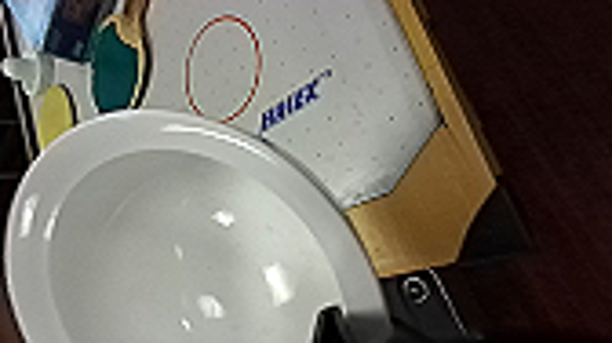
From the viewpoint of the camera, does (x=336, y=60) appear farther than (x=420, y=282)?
No

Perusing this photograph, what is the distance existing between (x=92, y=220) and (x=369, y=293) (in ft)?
0.41

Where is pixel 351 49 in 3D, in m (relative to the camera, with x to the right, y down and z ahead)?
(0.040, -0.106, 0.287)

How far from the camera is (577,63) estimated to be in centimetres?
77.9

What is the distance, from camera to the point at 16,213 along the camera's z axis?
0.471 feet

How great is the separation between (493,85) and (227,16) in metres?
0.78

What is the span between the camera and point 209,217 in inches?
6.15

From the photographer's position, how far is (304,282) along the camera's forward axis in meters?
0.14

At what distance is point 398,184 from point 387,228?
3.6 cm

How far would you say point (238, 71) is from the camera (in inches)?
14.46

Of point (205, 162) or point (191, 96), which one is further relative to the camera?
point (191, 96)

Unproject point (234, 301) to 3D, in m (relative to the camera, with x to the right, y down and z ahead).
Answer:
(-0.035, 0.065, 0.165)

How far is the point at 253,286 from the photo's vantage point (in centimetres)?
15.8

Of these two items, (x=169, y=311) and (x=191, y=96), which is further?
(x=191, y=96)

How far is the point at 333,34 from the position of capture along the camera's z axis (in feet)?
0.97

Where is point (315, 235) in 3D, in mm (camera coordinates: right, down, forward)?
(4, 23, 119)

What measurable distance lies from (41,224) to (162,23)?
39.0 centimetres

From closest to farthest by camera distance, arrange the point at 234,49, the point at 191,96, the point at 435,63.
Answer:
1. the point at 435,63
2. the point at 234,49
3. the point at 191,96

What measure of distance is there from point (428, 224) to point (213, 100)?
281 millimetres

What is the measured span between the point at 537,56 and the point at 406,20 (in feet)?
2.59

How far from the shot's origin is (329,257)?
4.57 inches

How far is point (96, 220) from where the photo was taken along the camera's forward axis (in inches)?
5.93

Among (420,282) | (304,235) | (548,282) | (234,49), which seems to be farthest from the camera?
(548,282)
